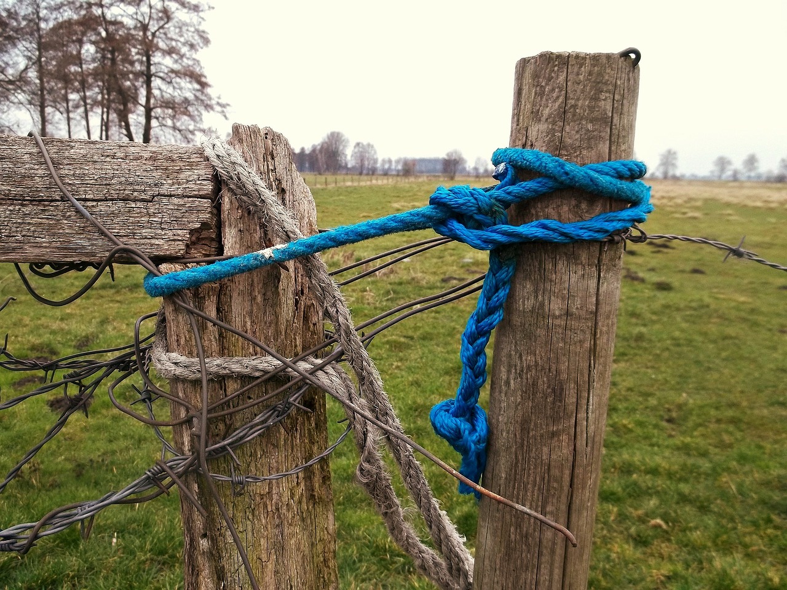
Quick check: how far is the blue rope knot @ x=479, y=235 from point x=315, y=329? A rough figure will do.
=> 163 mm
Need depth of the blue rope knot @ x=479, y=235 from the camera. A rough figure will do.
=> 525 mm
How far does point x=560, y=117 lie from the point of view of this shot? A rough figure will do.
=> 523 mm
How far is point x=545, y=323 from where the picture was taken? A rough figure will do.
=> 527 mm
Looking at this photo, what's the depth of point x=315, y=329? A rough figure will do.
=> 542 mm
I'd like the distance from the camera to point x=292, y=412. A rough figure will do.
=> 539 mm
